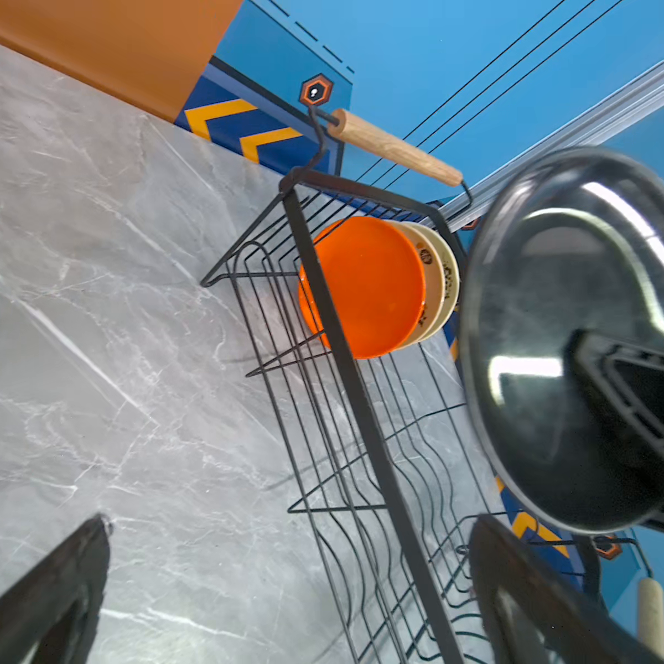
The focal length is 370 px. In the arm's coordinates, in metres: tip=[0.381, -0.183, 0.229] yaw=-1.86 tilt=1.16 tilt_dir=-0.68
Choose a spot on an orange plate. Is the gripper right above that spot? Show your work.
Orange plate: at (366, 288)
Going straight down, the gripper lands at: (56, 560)
Error right in the picture ~ 0.231 m
Error up in the picture ~ 0.254 m
Picture right, in the arm's axes = (cos(yaw), sin(yaw)) = (cos(-1.86), sin(-1.86)) = (-0.285, -0.958)
Picture up, in the arm's axes = (-sin(yaw), cos(yaw)) = (0.958, -0.285)
Move = error right * picture right + error up * picture up = 0.231 * (-0.285, -0.958) + 0.254 * (0.958, -0.285) = (0.177, -0.294) m
New position = tip + move = (0.381, -0.183) + (0.177, -0.294) = (0.558, -0.477) m
Distance to move = sqrt(0.177**2 + (-0.294)**2) = 0.343 m
Lined up (within 0.02 m)? 0.343 >= 0.02, so no
